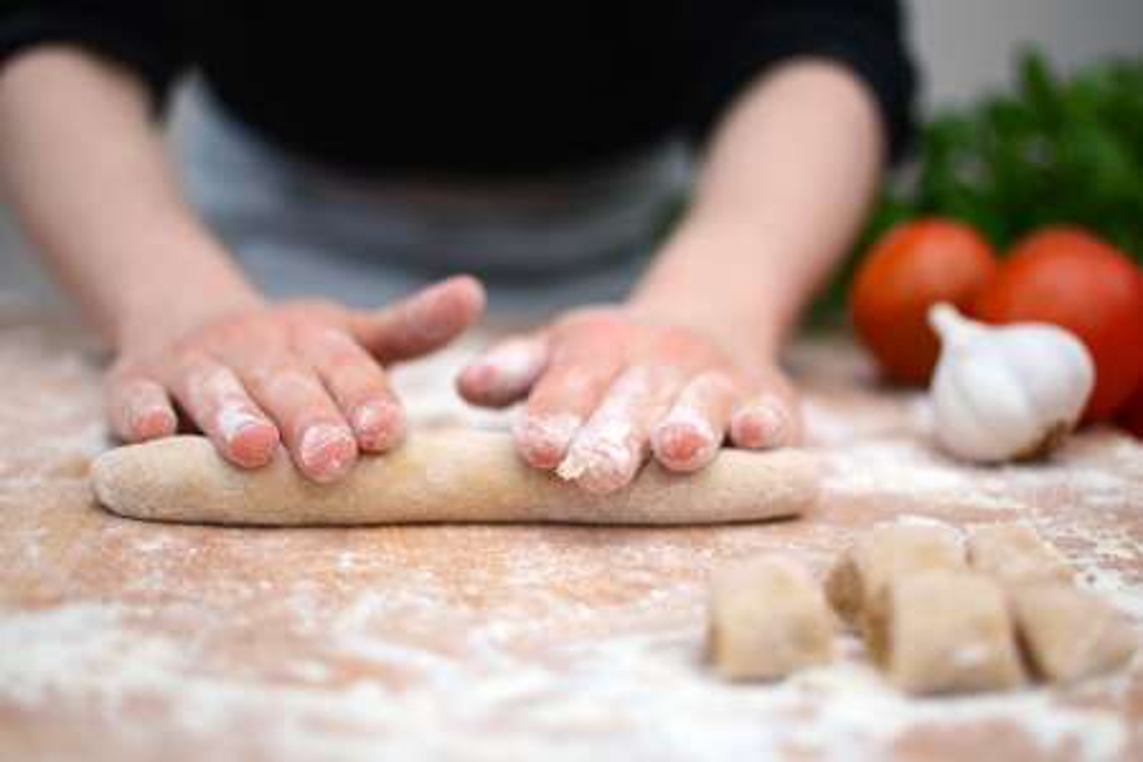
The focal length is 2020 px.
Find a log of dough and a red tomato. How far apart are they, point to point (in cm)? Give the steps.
Log of dough: at (438, 486), depth ≈ 84.0 cm
Red tomato: at (915, 290), depth ≈ 107.5 cm
Offset across the image ≈ 25.6 cm
Depth offset = 107.5 - 84.0 = 23.5 cm
Distance = √(offset across the image² + depth offset²) = √(25.6² + 23.5²) = 34.8 cm
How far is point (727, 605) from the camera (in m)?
0.720
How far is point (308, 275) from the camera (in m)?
1.289
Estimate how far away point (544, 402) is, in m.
0.862
